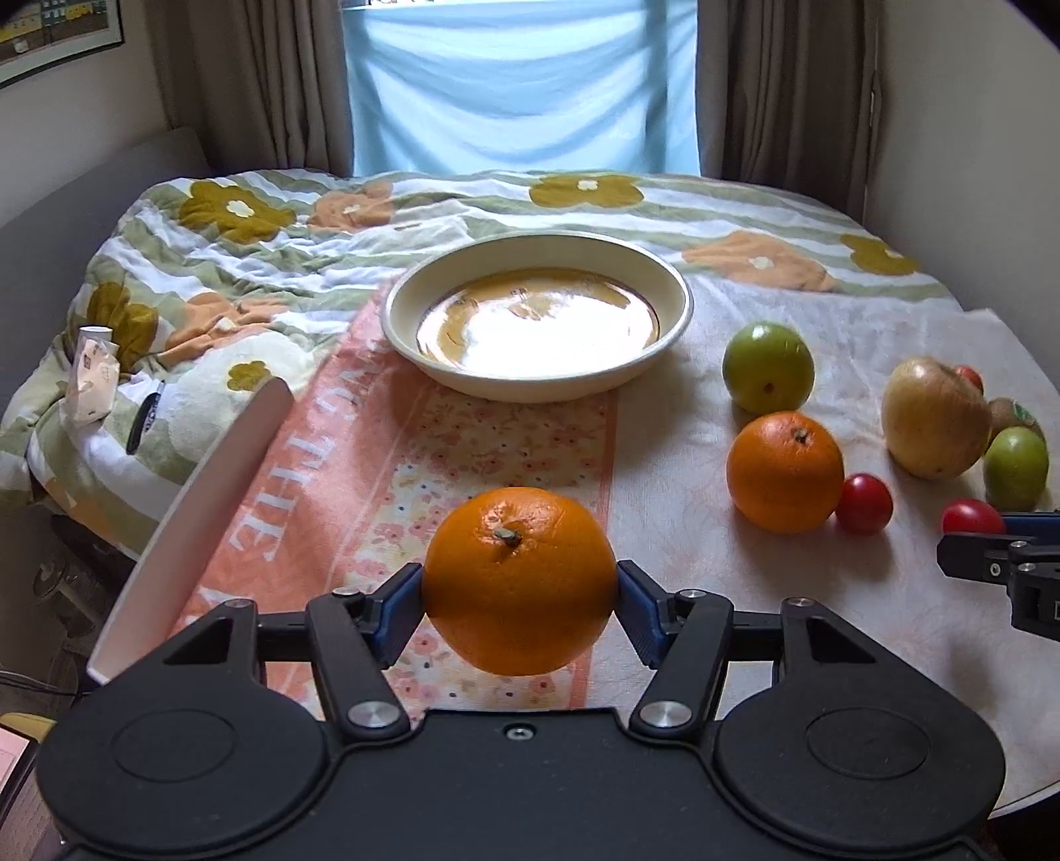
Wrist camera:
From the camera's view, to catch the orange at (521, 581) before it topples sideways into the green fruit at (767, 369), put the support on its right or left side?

right

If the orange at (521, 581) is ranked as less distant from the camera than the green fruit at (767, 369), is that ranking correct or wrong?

correct

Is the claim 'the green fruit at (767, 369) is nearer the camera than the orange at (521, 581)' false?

yes

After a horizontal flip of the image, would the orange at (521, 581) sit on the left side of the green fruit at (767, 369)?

no

